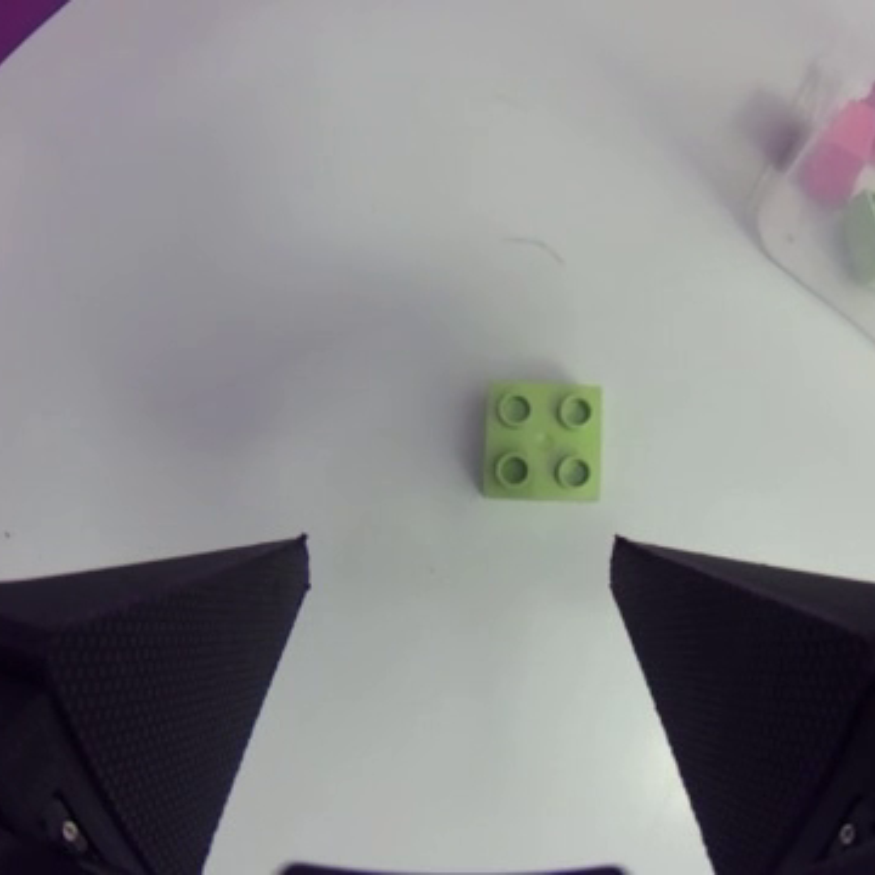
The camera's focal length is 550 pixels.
**How wide is the lime brick where the fingers would close on it? Don't use digits.**
thirty-one millimetres

**distance camera the lime brick
Don't use digits.**
one hundred forty-six millimetres

